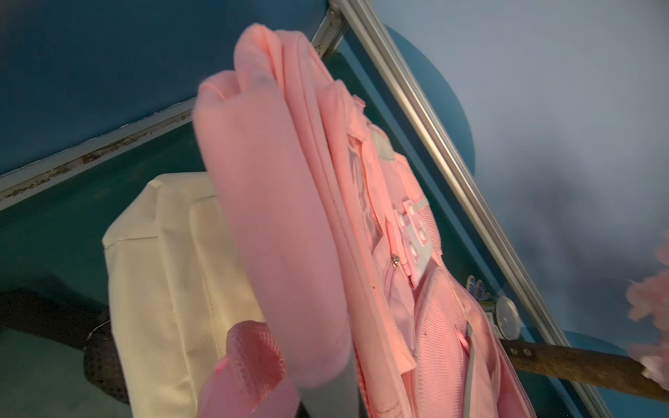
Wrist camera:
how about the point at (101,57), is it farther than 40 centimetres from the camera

no

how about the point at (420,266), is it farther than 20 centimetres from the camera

yes

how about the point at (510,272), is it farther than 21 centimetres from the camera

yes

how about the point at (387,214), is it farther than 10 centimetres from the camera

yes

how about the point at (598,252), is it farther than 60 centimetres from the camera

no

